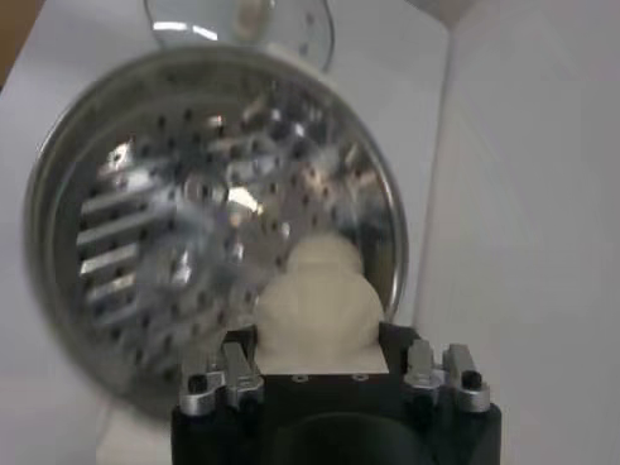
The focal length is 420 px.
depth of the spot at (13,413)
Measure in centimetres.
40 cm.

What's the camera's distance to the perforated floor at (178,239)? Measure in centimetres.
36 cm.

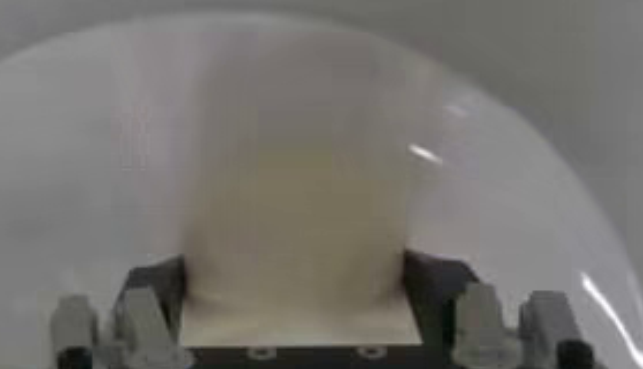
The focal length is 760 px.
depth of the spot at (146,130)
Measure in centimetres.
23 cm.

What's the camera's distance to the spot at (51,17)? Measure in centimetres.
23 cm.

